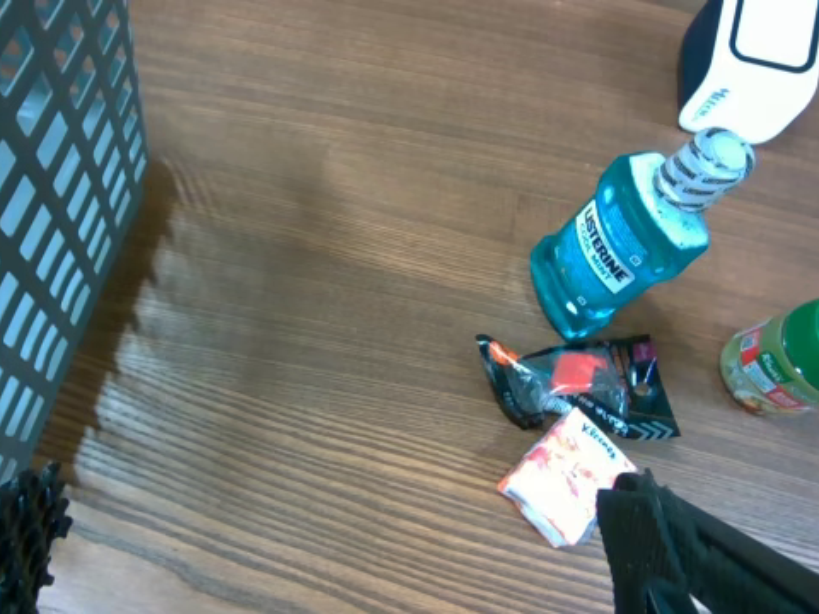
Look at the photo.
left or right the green-lidded jar at (797, 360): right
gripper nearer the mouthwash bottle at (630, 241) vs the packet at (596, 377): the mouthwash bottle
the green-lidded jar at (797, 360) observed depth: 34.8 cm
